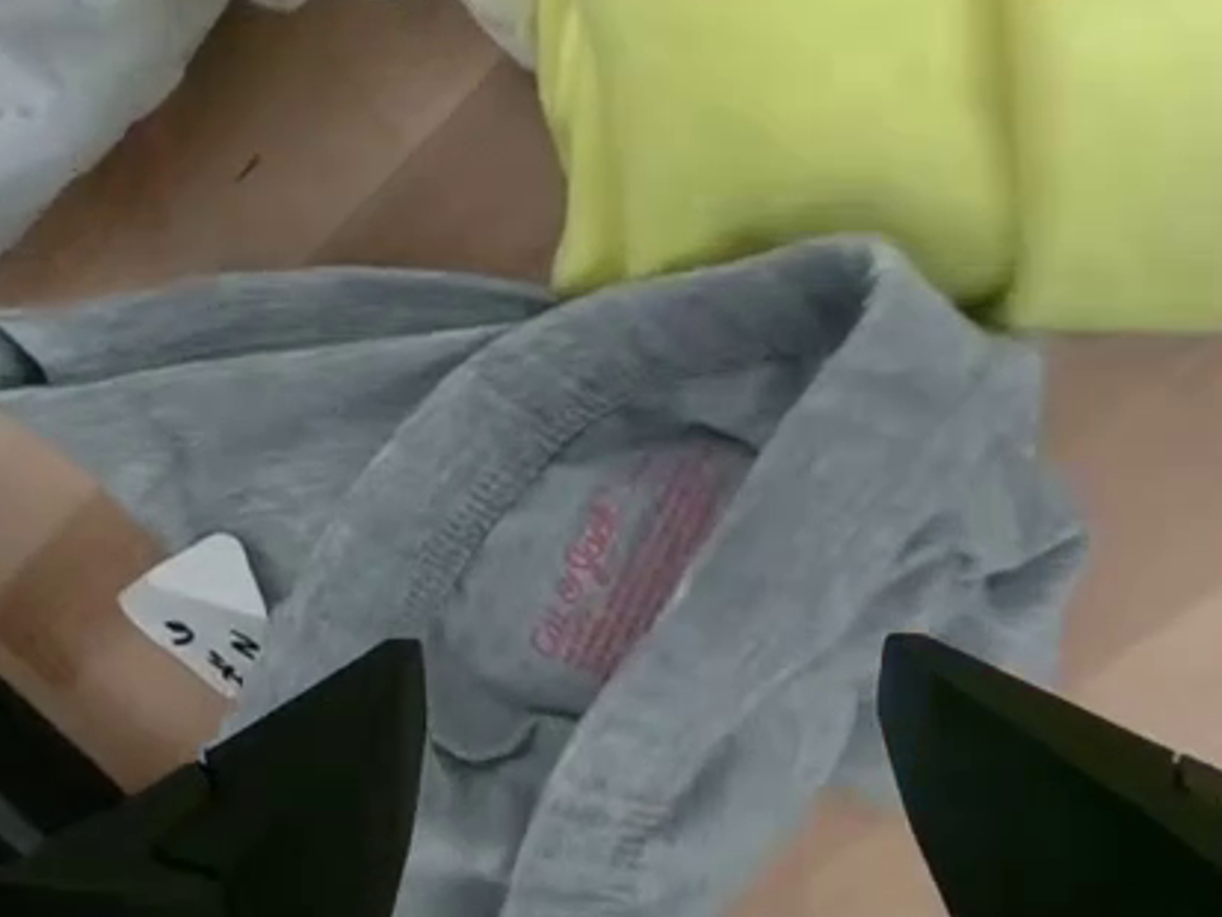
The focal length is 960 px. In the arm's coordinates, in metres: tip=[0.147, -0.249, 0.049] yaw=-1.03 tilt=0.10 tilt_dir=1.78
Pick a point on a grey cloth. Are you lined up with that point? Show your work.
Grey cloth: at (637, 522)
Spot straight below the gripper: (649, 554)
Gap right in the image: about -0.002 m
Gap up in the image: about 0.005 m
Image right, in the arm's axes = (cos(yaw), sin(yaw)) = (cos(-1.03), sin(-1.03)) = (0.515, -0.857)
Image up, in the arm's axes = (-sin(yaw), cos(yaw)) = (0.857, 0.515)
Move = gap right * image right + gap up * image up = -0.002 * (0.515, -0.857) + 0.005 * (0.857, 0.515) = (0.003, 0.004) m
Goal = tip + move = (0.147, -0.249) + (0.003, 0.004) = (0.150, -0.245) m
Length of the move = sqrt(0.003^2 + 0.004^2) = 0.005 m
Lined up (within 0.02 m)? 0.005 < 0.02, so yes
